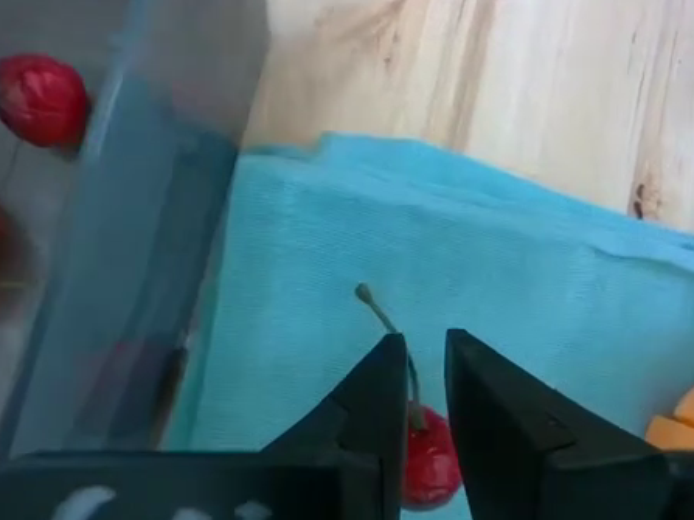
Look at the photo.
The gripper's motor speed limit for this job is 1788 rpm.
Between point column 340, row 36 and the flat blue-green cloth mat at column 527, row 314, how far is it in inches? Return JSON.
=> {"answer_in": 3.7}
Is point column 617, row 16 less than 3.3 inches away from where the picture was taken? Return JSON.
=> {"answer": false}
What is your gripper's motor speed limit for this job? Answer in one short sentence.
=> The gripper's motor speed limit is 1788 rpm.
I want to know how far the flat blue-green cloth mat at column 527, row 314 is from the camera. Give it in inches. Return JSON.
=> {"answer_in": 4.7}
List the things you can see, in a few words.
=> Red fruits, blue cloth, clear container, wooden surface, orange object, black gripper
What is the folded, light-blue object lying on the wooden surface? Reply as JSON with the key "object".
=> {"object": "cloth"}
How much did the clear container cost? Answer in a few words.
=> Can't tell from the photo.
